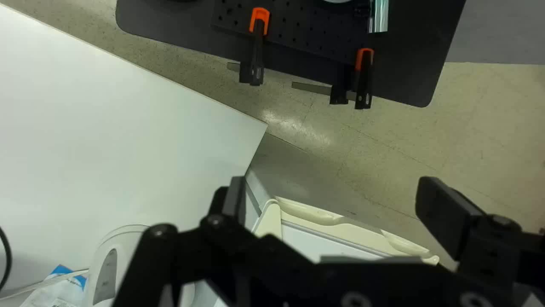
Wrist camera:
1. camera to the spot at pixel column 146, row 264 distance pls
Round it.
0.1 m
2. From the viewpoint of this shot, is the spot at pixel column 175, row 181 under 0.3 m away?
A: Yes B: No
B: No
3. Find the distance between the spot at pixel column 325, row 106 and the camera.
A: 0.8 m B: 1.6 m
B: 1.6 m
